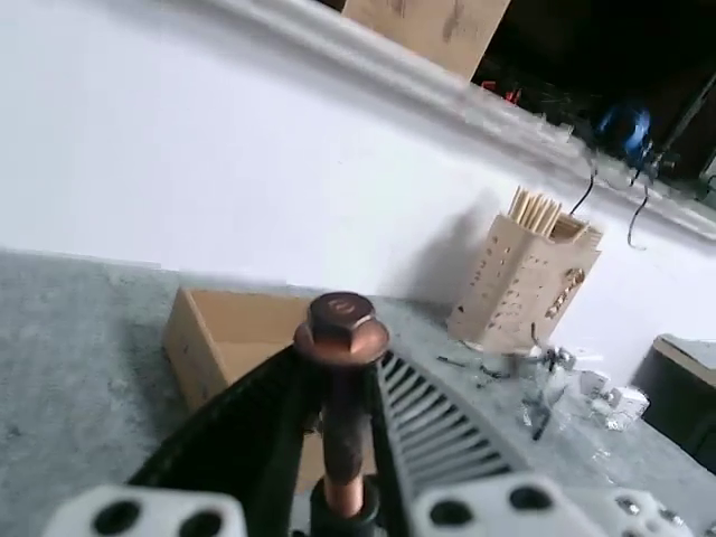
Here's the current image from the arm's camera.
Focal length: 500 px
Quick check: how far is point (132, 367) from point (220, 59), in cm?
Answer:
about 25.9 centimeters
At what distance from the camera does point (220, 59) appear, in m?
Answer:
about 0.427 meters
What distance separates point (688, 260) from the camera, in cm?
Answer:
about 106.9 centimeters
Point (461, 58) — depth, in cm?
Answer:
about 58.0 centimeters
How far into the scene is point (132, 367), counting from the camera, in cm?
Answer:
about 35.2 centimeters
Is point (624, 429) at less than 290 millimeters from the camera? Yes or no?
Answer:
no
